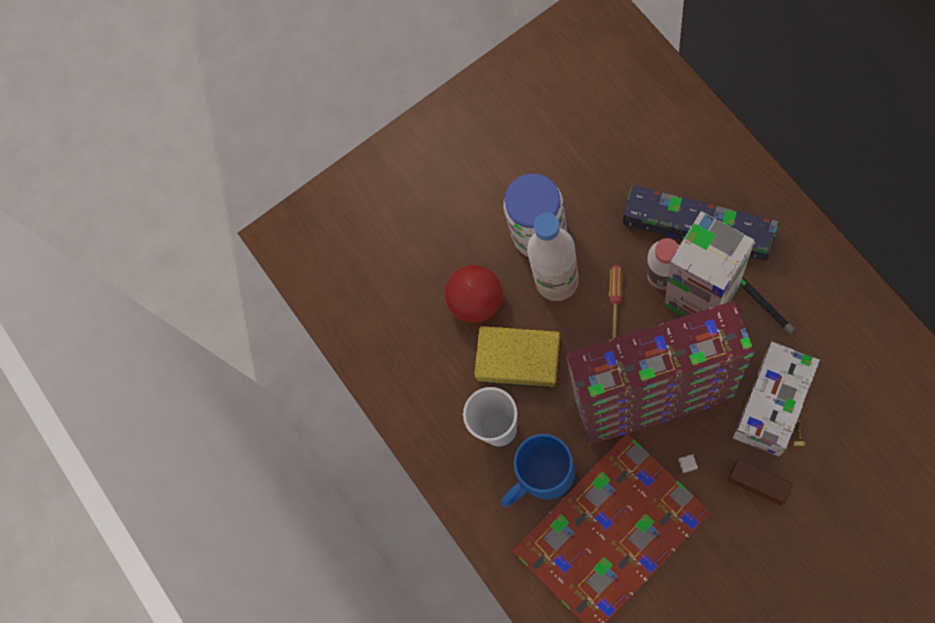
1. What is the depth value of the sponge at x=517, y=356 (feet)?
Approximately 5.1 ft.
2. Camera distance of the box at x=684, y=212 (feet)?
Approximately 5.1 ft.
3. How much further from the lens than the spot at pixel x=760, y=334 is the spot at pixel x=293, y=406 (feet)?
Approximately 2.4 ft.
4. Given the spot at pixel x=194, y=228 and the spot at pixel x=614, y=351, return the one farther from the camera.
The spot at pixel x=194, y=228.
5. Depth check: which is nearer the camera, the spot at pixel x=138, y=613 or the spot at pixel x=222, y=384?
The spot at pixel x=222, y=384.
6. What's the depth of the spot at pixel x=197, y=180 in this frame (feet)?
Approximately 8.0 ft.
